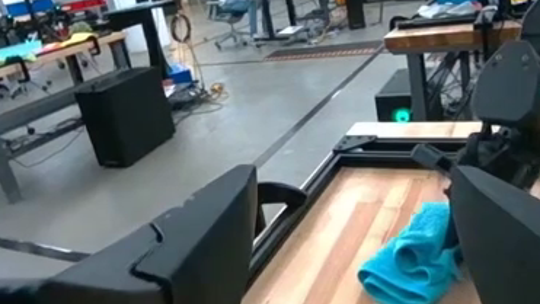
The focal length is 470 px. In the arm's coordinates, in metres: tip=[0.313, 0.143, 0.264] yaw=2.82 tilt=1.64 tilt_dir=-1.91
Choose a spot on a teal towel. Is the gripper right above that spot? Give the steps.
Teal towel: pixel (412, 258)
Spot straight below the gripper: below the image
Offset right in the image ≈ 0.041 m
Offset up in the image ≈ 0.311 m
Image right, in the arm's axes = (cos(yaw), sin(yaw)) = (cos(2.82), sin(2.82)) = (-0.949, 0.316)
Image up, in the arm's axes = (-sin(yaw), cos(yaw)) = (-0.316, -0.949)
Move = offset right * image right + offset up * image up = 0.041 * (-0.949, 0.316) + 0.311 * (-0.316, -0.949) = (-0.137, -0.282) m
Goal = tip + move = (0.313, 0.143) + (-0.137, -0.282) = (0.176, -0.139) m
Distance to move = sqrt((-0.137)^2 + (-0.282)^2) = 0.314 m
Lined up (within 0.02 m)? 0.314 >= 0.02, so no
